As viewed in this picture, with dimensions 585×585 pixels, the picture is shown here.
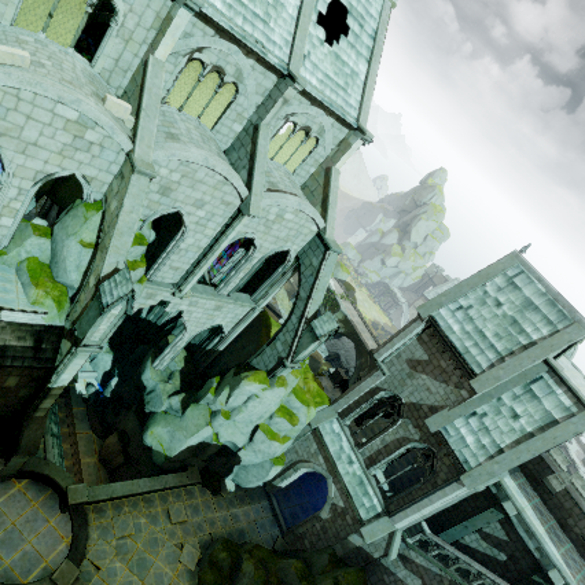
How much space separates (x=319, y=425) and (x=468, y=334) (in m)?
10.6

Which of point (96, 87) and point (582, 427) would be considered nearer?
point (96, 87)

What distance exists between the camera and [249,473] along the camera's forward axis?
27671mm

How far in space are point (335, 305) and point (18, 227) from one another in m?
46.6

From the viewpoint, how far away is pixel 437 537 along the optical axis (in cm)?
2415

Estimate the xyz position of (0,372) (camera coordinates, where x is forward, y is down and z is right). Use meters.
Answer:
(16.34, 3.07, -11.22)

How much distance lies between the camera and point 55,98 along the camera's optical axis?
523 inches

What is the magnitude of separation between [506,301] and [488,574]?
13.5 meters

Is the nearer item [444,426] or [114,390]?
[444,426]

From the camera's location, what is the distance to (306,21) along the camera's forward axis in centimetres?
1997

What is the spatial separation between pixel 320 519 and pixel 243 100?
2411 cm

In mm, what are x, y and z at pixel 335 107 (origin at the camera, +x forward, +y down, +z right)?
(22551, -9527, 2182)

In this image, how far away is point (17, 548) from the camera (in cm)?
1874

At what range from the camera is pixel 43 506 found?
67.2 ft

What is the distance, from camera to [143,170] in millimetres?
15412

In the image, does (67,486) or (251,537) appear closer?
(67,486)

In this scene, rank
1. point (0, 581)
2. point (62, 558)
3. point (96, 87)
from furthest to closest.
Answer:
point (62, 558), point (0, 581), point (96, 87)

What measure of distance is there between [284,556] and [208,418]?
8964 millimetres

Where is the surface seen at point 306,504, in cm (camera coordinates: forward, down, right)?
(3185, 1512, 95)

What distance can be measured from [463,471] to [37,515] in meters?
20.7

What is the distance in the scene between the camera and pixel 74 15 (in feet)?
76.2

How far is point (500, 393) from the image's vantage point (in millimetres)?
23533

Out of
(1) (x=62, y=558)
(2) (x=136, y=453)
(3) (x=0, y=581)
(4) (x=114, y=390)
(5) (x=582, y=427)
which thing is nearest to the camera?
(3) (x=0, y=581)
